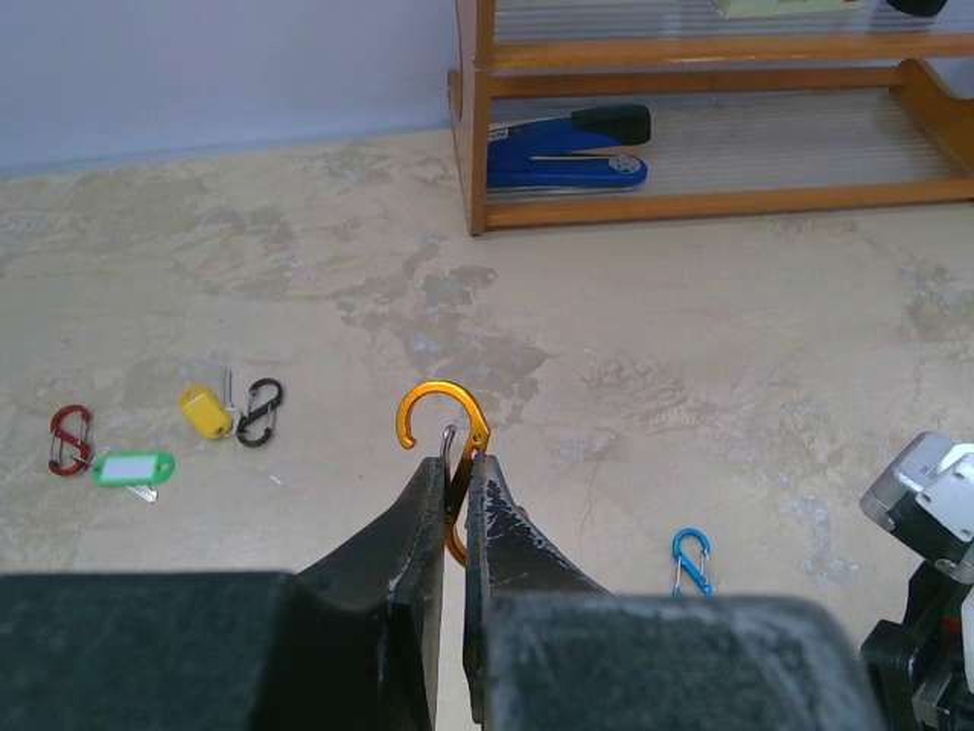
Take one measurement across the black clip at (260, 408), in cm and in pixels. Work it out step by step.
Actual size ≈ 5.1 cm
Endpoints: (249, 447), (270, 378)
Apparent size = √((270 − 249)² + (447 − 378)²) = 72 px
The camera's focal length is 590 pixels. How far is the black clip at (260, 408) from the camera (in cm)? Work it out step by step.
Depth = focal length × actual size / apparent size = 590 × 5.1 / 72 = 41.8 cm
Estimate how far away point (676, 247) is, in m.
0.50
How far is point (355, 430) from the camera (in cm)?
40.0
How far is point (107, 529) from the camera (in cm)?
35.7
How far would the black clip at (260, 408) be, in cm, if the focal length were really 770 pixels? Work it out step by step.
Depth = focal length × actual size / apparent size = 770 × 5.1 / 72 = 54.5 cm
